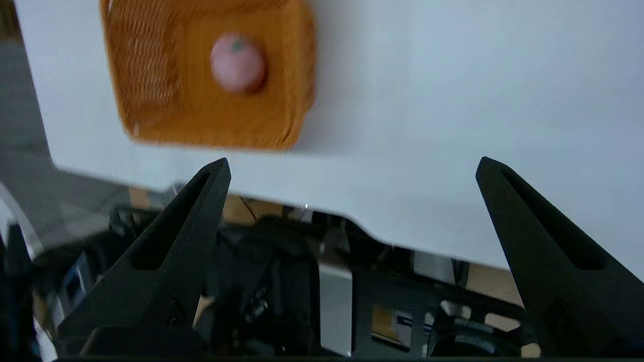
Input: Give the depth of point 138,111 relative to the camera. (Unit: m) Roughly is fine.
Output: Around 0.46 meters
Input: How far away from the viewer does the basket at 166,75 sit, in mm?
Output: Around 490 millimeters
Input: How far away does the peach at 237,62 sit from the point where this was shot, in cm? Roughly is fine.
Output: Around 41 centimeters
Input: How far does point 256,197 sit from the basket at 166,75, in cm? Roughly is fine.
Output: Around 23 centimeters
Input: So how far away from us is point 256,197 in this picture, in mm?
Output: Around 499 millimeters
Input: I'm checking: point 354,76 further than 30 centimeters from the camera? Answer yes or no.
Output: Yes
